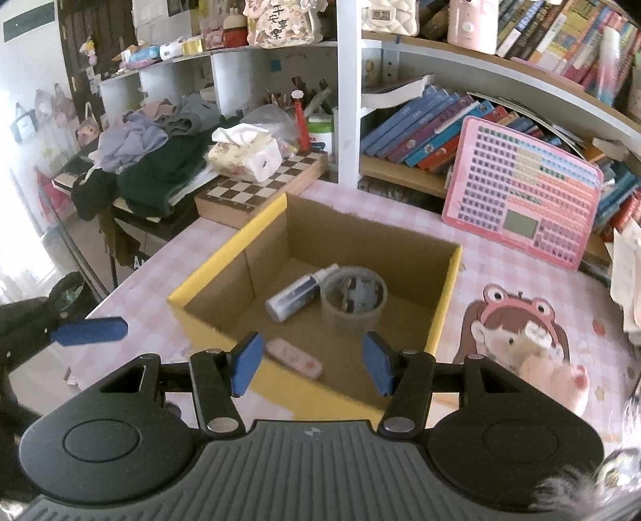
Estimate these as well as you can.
Identify whichever of the yellow-rimmed cardboard box at (447, 281) and pixel (251, 248) lies farther from the camera.
pixel (251, 248)
what is distance between the tabletop at (561, 281) and the yellow-rimmed cardboard box at (447, 281)
Roughly is fine.
36cm
Give me the range from the camera to the tabletop at (561, 281). Roughly is fine.
42cm
Could you estimate how far pixel (95, 94) is from the camera? Roughly is fine.
136cm
Find the real distance, not the image one, between pixel (94, 121) and pixel (492, 260). Roughly is fine.
236cm
Estimate depth: pixel (196, 22). Roughly is fine.
72cm
